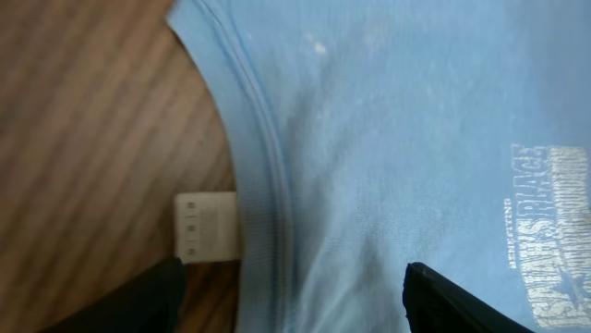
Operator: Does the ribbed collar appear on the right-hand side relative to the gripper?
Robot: No
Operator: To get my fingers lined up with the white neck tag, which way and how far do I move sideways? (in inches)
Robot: Left by 1.4 inches
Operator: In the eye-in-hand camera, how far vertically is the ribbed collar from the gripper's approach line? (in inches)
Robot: Up by 0.6 inches
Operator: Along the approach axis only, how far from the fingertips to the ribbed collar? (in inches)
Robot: 1.7 inches
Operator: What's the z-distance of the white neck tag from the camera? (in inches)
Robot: 4.8 inches
